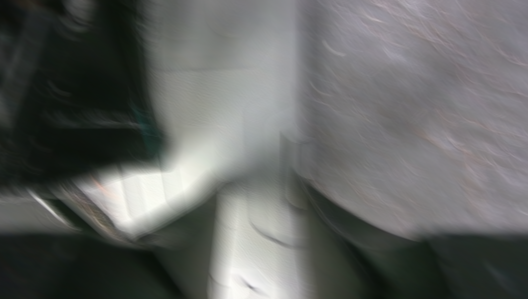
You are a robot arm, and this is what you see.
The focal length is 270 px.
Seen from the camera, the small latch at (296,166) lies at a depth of 5.9 in.
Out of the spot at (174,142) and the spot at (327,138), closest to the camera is the spot at (174,142).
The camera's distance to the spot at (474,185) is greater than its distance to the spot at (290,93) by 2.2 in.
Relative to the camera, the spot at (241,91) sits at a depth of 5.2 in.
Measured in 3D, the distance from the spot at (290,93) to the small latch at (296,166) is 1.7 in.
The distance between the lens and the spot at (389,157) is 7.4 in.
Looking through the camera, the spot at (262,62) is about 5.0 in away.
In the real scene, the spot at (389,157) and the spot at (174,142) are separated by 5.6 in, point to point.
